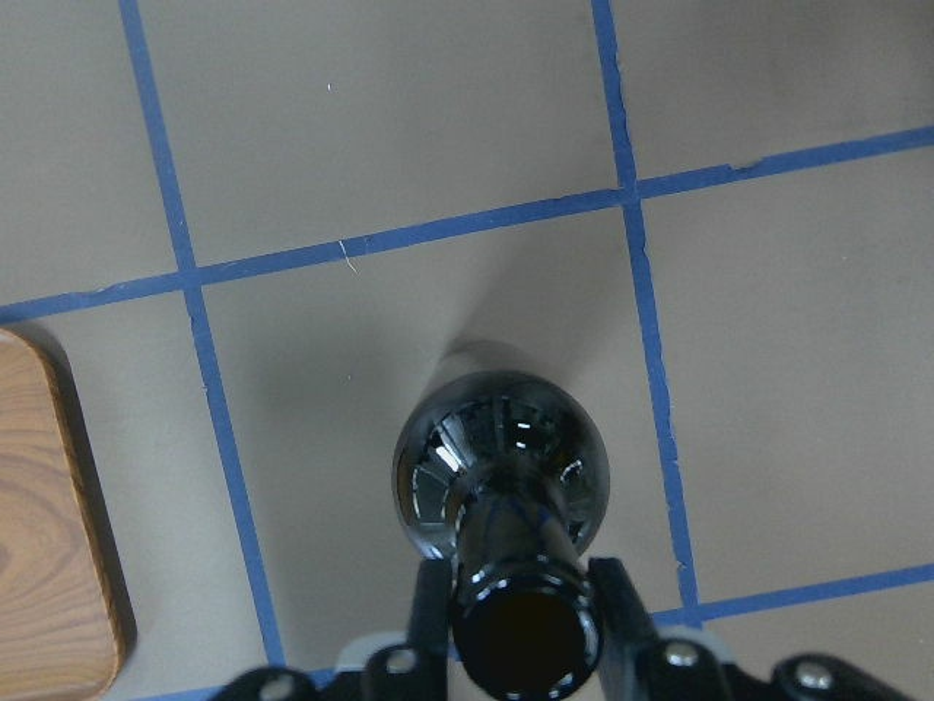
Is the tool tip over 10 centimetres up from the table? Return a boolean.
true
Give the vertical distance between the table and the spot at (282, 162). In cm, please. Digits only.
0
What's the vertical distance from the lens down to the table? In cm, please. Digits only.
37
